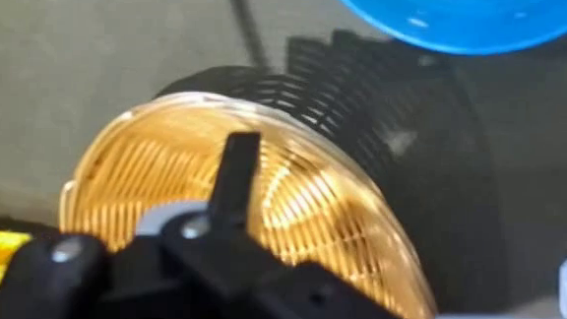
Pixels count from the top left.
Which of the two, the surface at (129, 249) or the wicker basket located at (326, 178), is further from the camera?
wicker basket located at (326, 178)

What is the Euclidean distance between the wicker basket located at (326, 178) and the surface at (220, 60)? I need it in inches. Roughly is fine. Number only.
3

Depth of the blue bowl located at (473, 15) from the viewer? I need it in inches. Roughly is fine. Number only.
10

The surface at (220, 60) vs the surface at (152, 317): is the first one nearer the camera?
no

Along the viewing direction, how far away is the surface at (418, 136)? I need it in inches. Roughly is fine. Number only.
12

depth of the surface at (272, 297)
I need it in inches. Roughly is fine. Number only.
4

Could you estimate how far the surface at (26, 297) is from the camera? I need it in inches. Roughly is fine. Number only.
4

